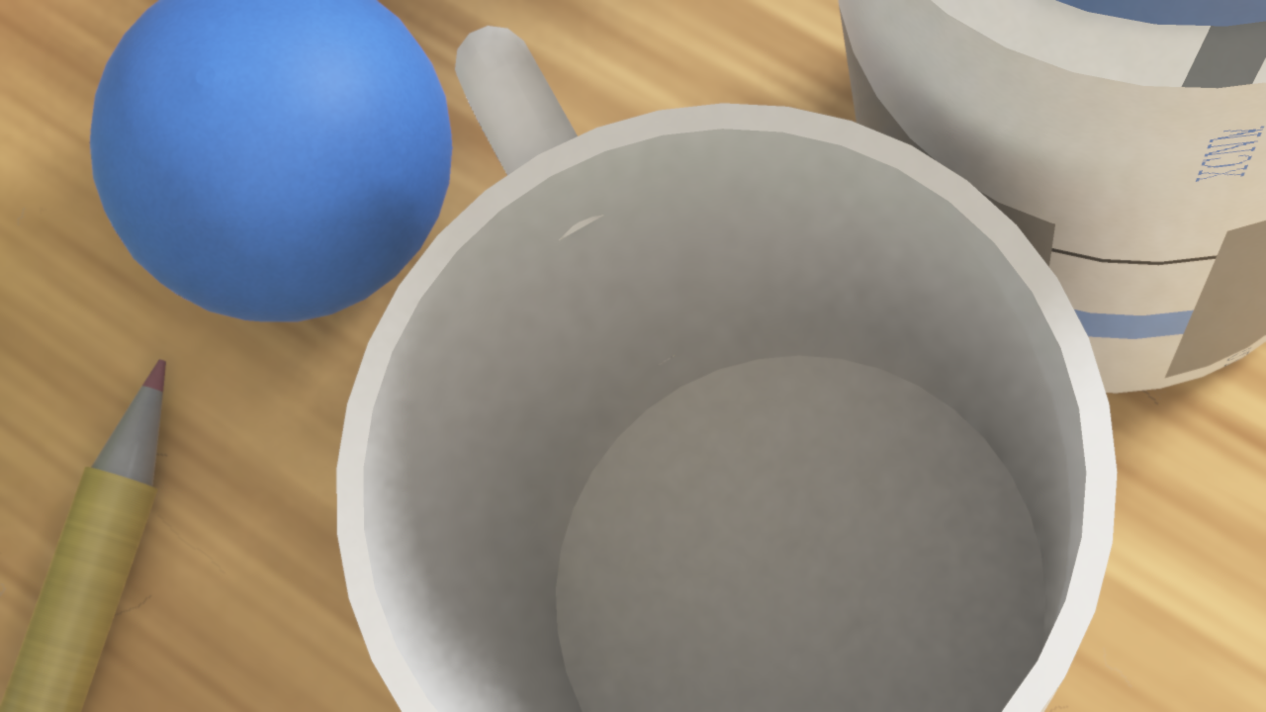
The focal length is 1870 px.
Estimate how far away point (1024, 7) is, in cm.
17.5
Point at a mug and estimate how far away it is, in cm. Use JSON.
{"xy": [721, 428], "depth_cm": 30.1}
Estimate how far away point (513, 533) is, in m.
0.270
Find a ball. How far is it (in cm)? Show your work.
Pixel: (271, 151)
Edge pixels: (91, 161), (450, 161)
Size in pixels = 450 - 91 = 359 px
Physical size ≈ 5.5 cm
Depth = focal length * physical size / size in pixels = 1870 * 5.5 / 359 = 28.6 cm
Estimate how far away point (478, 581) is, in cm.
24.9
